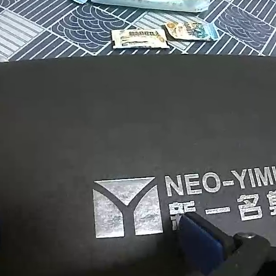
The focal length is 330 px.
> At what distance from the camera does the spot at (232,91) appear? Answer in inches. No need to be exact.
The camera is 8 inches from the spot at (232,91).
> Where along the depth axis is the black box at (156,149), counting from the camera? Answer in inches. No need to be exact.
Its depth is about 7 inches.
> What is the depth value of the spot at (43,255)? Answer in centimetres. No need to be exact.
That's 15 centimetres.
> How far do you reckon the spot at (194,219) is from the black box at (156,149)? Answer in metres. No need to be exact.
My estimate is 0.05 metres.
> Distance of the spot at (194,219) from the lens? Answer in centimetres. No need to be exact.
It's roughly 14 centimetres from the lens.
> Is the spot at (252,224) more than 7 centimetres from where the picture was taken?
yes
